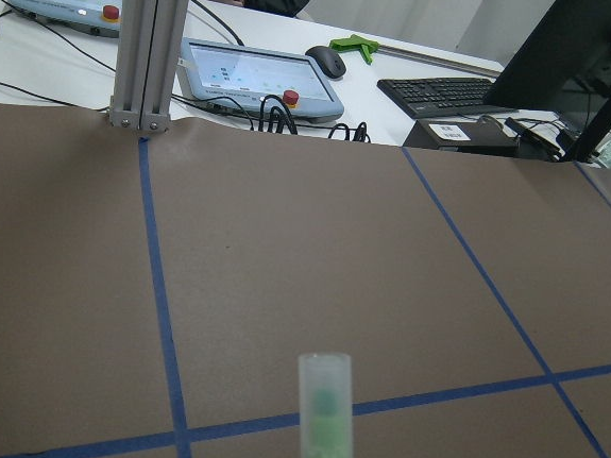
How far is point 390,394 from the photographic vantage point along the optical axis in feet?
1.473

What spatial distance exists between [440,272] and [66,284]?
0.408 m

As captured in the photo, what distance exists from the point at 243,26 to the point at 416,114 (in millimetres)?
458

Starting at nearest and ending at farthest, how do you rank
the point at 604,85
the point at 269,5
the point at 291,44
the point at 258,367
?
the point at 258,367 → the point at 604,85 → the point at 291,44 → the point at 269,5

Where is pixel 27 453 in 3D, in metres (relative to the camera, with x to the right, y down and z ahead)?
(-0.184, 0.148, 0.319)

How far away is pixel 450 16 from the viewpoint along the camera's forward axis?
2283 mm

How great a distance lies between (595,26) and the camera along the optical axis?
886mm

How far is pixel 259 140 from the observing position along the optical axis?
0.664 m

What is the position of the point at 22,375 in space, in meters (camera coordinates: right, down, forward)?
(-0.206, 0.107, 0.352)

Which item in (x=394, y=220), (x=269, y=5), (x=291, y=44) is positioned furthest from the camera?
(x=269, y=5)

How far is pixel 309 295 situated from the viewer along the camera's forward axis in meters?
0.500

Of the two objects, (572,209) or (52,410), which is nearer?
(52,410)

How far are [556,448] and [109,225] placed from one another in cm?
47.6

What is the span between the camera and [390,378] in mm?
461

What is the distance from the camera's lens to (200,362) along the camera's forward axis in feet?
1.336

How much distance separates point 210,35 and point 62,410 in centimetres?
92.1

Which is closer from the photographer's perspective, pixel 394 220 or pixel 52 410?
pixel 52 410

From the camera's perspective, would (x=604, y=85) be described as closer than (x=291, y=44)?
Yes

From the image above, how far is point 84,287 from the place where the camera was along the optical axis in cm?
42.0

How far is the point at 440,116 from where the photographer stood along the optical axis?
116.8 cm

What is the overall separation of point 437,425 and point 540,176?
1.913 ft

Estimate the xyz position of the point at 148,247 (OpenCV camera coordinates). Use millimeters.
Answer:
(-152, 17, 474)

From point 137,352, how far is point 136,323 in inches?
1.09
